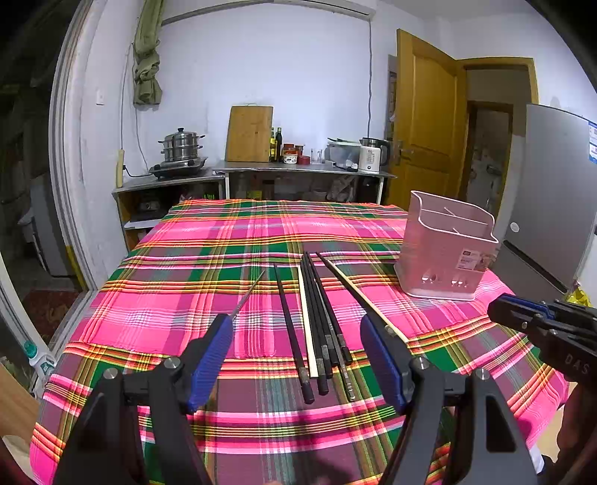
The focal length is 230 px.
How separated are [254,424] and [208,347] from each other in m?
0.122

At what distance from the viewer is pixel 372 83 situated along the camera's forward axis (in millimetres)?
1429

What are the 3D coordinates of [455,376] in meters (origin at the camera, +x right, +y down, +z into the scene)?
(0.061, 0.046, 0.063)

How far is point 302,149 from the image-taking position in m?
1.624

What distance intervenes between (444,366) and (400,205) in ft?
5.430

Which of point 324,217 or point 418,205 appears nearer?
point 418,205

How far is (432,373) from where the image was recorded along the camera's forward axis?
0.062 m

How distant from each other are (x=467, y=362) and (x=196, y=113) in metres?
1.883

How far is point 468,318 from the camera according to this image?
10.09 inches

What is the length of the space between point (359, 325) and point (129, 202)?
153.8cm

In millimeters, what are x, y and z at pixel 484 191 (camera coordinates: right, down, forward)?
(3170, -1087, 2746)

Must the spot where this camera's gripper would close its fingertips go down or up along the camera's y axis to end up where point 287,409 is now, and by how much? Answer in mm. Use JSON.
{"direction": "down", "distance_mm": 97}

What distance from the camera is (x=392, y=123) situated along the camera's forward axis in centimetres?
141.1

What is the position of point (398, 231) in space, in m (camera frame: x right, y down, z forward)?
(0.258, -0.063, 0.530)

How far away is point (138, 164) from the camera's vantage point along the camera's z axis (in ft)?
4.255

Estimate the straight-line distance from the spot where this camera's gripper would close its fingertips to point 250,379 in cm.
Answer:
10.8

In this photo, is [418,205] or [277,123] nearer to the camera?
[418,205]

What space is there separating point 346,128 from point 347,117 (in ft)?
0.309

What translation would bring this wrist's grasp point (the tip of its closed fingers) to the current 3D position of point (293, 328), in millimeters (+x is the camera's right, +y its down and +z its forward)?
(-1, 47, 121)

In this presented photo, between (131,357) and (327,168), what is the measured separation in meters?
1.462

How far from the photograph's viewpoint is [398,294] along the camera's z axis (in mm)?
314

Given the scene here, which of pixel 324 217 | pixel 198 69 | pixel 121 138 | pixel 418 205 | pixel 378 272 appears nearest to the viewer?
pixel 418 205

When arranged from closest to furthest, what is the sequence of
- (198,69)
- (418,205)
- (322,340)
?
(322,340), (418,205), (198,69)

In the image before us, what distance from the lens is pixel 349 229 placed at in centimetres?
50.9

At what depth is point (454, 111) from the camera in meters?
1.291

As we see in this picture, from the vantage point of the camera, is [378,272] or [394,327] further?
[378,272]

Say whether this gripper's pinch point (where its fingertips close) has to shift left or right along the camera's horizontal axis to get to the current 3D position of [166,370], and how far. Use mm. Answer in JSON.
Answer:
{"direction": "left", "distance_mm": 45}
